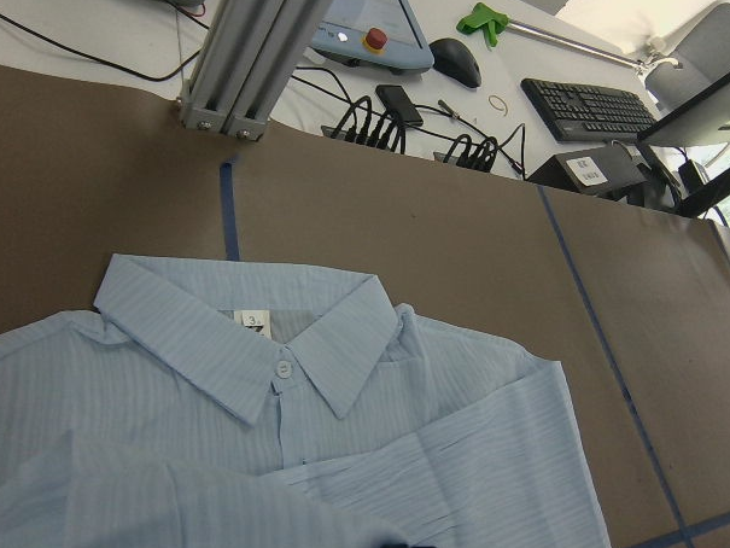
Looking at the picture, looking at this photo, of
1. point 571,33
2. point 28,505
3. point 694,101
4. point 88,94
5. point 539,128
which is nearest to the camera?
point 28,505

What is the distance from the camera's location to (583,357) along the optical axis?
55.6 cm

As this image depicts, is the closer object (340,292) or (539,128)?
(340,292)

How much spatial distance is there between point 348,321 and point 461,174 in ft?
0.857

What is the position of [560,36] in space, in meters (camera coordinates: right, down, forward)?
(0.439, -0.533, 1.258)

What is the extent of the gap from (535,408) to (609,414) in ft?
0.330

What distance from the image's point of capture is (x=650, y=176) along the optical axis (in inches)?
39.01

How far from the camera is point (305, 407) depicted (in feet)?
1.235

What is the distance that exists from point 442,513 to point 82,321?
0.265 metres

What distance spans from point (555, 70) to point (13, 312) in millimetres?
1132

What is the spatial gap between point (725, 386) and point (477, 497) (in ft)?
1.443

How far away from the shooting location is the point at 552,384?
0.510 meters

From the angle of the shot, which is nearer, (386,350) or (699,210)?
(386,350)

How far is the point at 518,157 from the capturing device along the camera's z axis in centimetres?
90.7

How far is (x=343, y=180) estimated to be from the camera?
511 millimetres

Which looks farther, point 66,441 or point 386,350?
point 386,350

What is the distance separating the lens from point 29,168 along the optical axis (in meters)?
0.365

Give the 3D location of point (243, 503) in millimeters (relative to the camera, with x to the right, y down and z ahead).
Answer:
(-67, 127, 311)

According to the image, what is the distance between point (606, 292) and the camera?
25.09 inches

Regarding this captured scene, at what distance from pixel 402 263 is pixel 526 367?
0.147 meters

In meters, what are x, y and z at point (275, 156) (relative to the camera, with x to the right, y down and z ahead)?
(-0.077, -0.101, 0.483)

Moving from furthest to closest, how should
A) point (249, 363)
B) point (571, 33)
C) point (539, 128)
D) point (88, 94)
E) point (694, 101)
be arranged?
1. point (571, 33)
2. point (539, 128)
3. point (694, 101)
4. point (88, 94)
5. point (249, 363)

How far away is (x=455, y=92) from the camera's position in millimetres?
912
